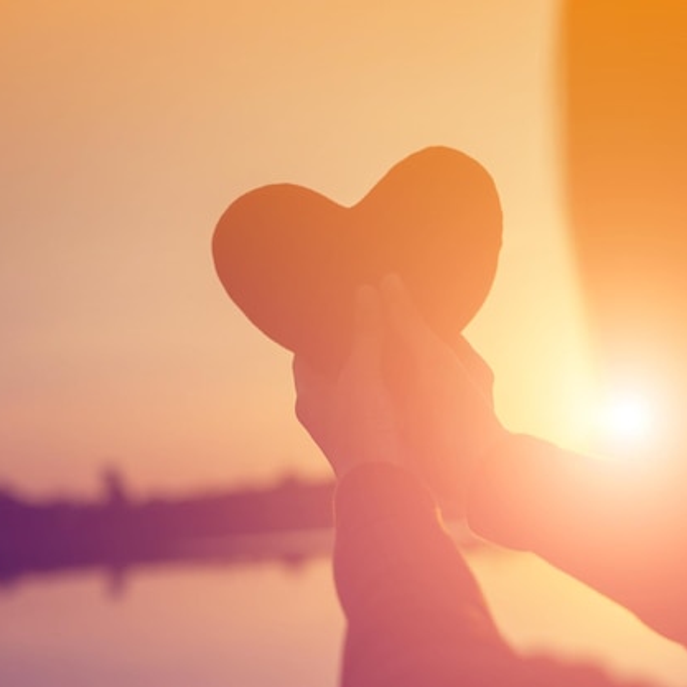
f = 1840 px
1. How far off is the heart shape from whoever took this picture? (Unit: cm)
100.1cm.
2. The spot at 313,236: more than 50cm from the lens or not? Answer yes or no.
Yes
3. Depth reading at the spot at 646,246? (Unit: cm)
84.5cm, roughly.
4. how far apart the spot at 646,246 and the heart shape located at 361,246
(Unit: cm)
roughly 20.9cm
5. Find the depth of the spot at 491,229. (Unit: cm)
100.6cm from the camera.
